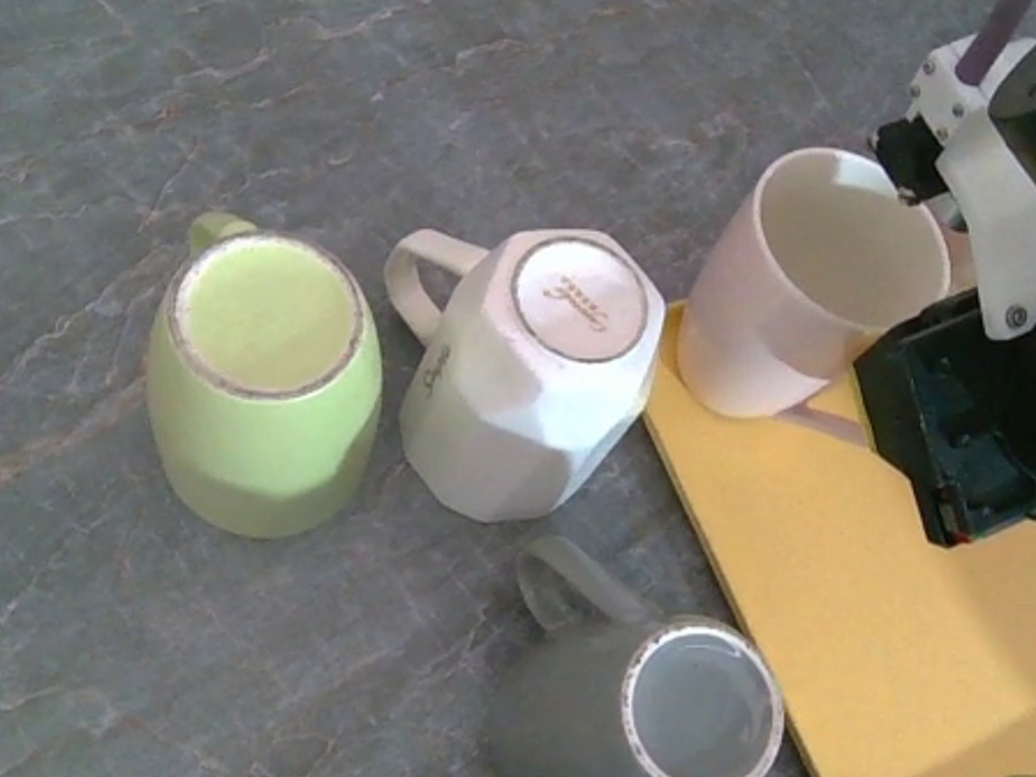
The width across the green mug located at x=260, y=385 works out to 0.074m.
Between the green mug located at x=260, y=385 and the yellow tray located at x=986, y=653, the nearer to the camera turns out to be the green mug.
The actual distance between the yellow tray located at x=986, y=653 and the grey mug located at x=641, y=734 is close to 0.239m.
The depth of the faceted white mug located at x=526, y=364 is 0.281m.
